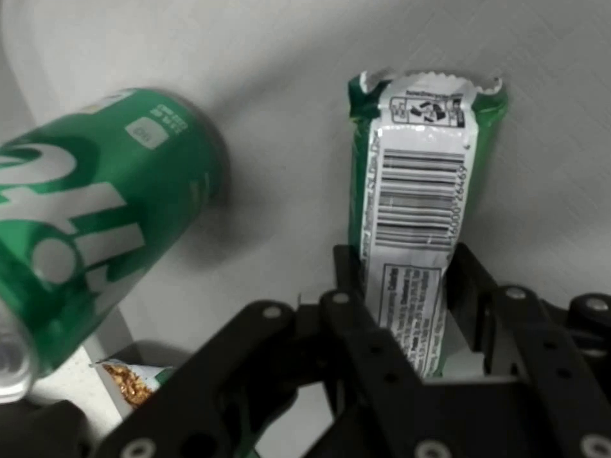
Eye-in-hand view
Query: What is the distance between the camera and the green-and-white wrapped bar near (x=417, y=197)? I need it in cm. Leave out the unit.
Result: 14.3
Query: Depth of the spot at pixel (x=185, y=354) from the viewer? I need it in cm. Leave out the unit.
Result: 27.1
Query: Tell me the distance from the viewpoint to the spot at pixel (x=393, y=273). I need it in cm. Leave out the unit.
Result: 15.6
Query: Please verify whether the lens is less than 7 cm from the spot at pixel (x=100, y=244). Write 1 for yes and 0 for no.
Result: 0
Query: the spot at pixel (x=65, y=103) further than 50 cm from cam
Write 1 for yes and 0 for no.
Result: 0
